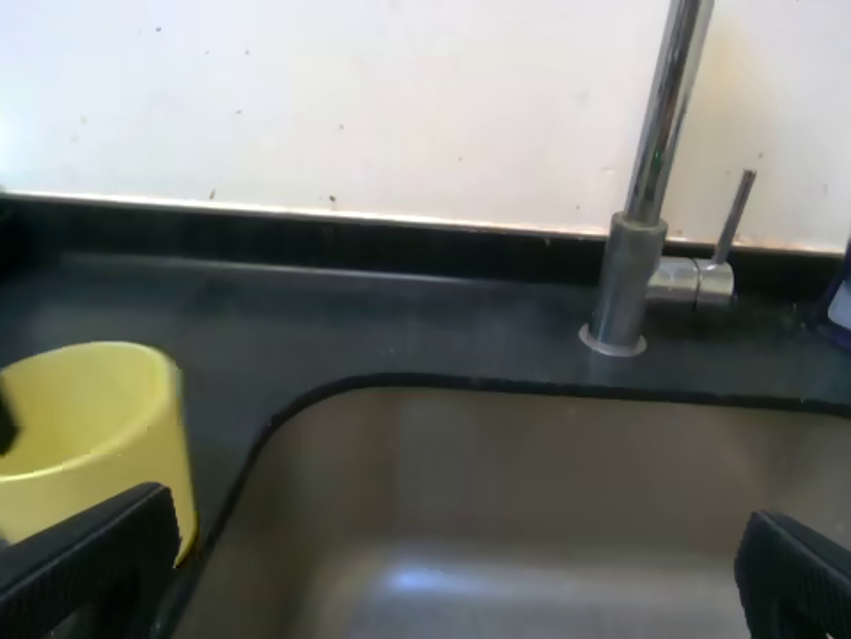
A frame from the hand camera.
Q1. Suppose you skip the faucet except when it is nearer the camera than the yellow cup. Do you skip the faucet?
A1. yes

Q2. If the gripper always grabs whichever remaining object is closest to the camera, would it grab the faucet later than the yellow cup?
A2. yes

Q3. If you reflected this image in a mirror held along its bottom edge, would the reflection show the yellow cup to the right or left of the faucet?
A3. left

Q4. If someone viewed this photo upside down, would the faucet look higher than the yellow cup to them?
A4. no

Q5. If the faucet were slid straight toward the yellow cup, would it move right or left across the image?
A5. left

